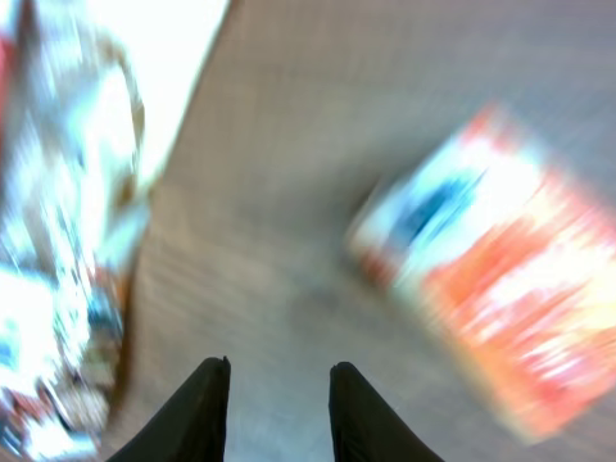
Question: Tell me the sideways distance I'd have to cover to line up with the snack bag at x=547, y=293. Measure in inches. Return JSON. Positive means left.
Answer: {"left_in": -3.3}

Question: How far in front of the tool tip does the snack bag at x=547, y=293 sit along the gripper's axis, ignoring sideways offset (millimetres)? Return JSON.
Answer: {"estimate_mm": 39}

